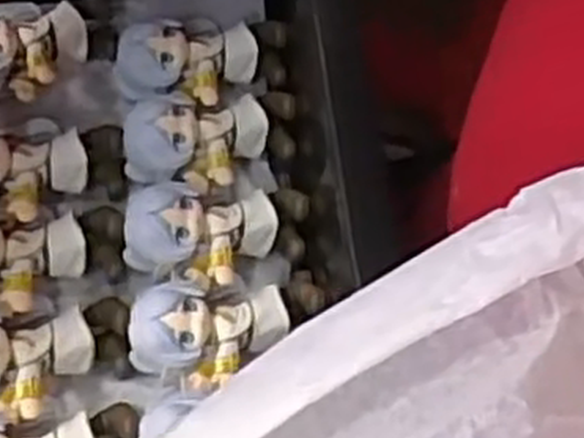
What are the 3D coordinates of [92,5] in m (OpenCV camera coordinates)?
(-0.076, -0.081, 0.390)

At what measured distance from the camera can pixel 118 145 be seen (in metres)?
0.37

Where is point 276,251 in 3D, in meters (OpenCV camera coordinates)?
(-0.006, 0.011, 0.367)

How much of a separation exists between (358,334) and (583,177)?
5.7cm

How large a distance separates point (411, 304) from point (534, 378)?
0.090 ft

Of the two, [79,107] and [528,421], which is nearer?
[528,421]

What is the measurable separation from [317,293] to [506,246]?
0.468ft

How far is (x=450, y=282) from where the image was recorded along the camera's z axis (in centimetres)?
21.0

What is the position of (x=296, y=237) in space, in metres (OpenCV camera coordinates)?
(0.002, 0.006, 0.365)

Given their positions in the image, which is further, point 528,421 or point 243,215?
point 243,215

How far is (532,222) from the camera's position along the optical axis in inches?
8.34

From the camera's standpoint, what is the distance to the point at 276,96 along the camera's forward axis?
1.243 ft

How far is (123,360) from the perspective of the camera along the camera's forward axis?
34.2cm

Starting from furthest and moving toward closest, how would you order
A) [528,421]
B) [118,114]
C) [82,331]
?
[118,114] → [82,331] → [528,421]

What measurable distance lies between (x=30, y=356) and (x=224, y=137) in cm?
9.9

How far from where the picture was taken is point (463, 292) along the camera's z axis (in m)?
0.21

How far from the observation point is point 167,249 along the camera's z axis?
13.45 inches

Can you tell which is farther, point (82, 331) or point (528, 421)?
point (82, 331)

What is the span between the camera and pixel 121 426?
1.058 feet

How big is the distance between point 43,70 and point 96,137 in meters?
0.03

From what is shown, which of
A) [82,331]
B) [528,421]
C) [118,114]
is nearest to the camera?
[528,421]

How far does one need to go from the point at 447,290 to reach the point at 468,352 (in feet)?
0.05

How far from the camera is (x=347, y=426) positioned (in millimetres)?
219
